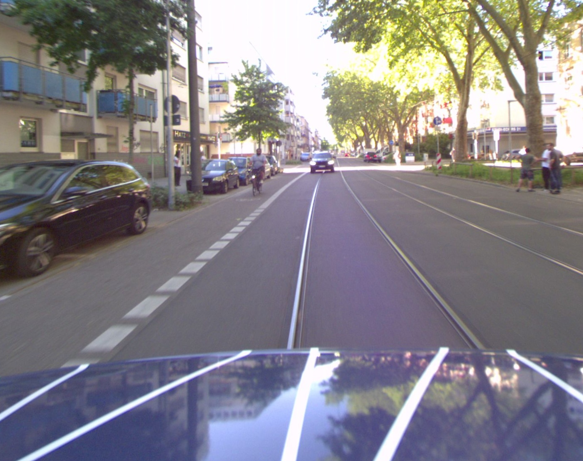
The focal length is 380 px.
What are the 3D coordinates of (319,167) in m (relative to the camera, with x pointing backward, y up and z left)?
(-31.16, 5.30, -2.40)

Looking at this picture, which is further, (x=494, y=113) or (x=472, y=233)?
(x=494, y=113)

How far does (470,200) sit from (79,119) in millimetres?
16960

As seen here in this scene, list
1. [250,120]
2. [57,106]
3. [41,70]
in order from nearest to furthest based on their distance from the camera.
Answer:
[41,70] → [57,106] → [250,120]

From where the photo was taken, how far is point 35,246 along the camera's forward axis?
219 inches

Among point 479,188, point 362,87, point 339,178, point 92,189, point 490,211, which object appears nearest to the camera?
point 92,189

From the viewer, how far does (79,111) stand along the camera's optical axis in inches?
609

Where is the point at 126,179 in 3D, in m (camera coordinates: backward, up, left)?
(-8.05, 1.09, 3.36)

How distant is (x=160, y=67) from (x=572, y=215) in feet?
39.9

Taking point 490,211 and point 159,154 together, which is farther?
point 159,154

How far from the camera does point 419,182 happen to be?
1876cm

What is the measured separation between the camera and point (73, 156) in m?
17.6

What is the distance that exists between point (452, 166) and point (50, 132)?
2406 cm

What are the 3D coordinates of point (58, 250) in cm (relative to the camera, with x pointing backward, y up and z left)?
(-609, -24, 343)

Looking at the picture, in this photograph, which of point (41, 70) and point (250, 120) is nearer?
point (41, 70)

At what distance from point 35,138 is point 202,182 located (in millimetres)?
7031

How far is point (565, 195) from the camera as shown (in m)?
12.7

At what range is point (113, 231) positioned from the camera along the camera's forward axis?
8.36m

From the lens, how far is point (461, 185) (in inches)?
676

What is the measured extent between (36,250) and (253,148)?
49326 millimetres

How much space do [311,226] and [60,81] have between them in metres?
12.0

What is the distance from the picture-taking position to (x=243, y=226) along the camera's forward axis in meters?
9.55

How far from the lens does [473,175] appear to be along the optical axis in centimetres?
2067
